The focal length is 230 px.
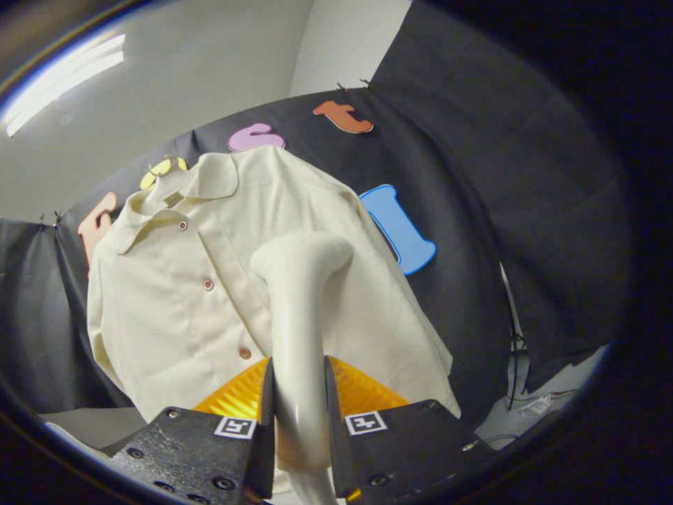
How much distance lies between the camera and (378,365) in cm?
22.1

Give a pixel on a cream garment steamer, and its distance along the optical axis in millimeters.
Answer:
[296, 309], 141 millimeters

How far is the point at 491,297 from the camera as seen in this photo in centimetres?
62.5

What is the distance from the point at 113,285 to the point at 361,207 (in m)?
0.384

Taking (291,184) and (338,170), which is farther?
(338,170)

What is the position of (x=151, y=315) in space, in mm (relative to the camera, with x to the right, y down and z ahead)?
(-222, 88, 202)

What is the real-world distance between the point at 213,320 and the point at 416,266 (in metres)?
0.563

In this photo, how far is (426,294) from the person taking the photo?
24.32 inches

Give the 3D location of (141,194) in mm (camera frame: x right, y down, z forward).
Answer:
(-319, -119, 271)

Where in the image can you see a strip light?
(64, 77)

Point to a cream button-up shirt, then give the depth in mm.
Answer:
(184,301), 218 mm

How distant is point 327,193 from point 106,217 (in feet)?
2.756

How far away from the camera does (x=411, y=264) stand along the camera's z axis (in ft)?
2.107

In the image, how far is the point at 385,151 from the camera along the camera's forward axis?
0.802 meters

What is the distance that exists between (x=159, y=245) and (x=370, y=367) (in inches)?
12.37

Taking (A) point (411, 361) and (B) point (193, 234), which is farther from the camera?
(B) point (193, 234)

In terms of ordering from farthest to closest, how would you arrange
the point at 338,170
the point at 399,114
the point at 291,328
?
the point at 399,114, the point at 338,170, the point at 291,328

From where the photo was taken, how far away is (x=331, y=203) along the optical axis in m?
0.299

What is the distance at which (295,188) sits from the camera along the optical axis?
0.311 metres

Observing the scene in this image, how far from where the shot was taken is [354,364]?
0.220 m
